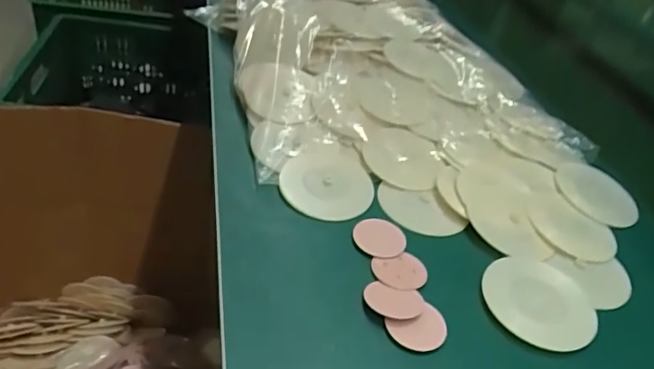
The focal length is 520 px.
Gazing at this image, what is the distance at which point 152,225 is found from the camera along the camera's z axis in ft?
3.15

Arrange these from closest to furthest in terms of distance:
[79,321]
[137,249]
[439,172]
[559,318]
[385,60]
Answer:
[559,318], [439,172], [385,60], [79,321], [137,249]

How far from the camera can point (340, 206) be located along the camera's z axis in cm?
45.8

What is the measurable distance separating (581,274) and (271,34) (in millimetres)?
384

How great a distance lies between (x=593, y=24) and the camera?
118.5 cm

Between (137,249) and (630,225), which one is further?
(137,249)

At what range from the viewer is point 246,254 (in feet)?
1.34

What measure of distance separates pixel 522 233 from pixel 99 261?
0.85 m

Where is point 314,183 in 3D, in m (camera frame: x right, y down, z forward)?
(-0.011, -0.001, 0.468)

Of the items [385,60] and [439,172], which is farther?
[385,60]

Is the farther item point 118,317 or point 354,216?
point 118,317

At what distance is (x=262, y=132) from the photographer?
19.77 inches

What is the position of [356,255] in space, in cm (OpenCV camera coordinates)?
(2.3, 5.6, 41.7)

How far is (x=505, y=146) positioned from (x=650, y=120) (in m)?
0.75

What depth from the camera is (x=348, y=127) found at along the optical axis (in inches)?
19.86

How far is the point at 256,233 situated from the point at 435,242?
15.0 centimetres

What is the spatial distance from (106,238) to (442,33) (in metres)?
0.71

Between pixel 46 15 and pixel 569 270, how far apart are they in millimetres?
1242

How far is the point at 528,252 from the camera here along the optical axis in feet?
1.45

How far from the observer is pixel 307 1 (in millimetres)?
682

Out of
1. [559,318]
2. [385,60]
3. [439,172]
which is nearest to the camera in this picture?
[559,318]

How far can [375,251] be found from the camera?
41.9 cm

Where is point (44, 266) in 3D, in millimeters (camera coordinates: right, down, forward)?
(-552, 160, 1026)
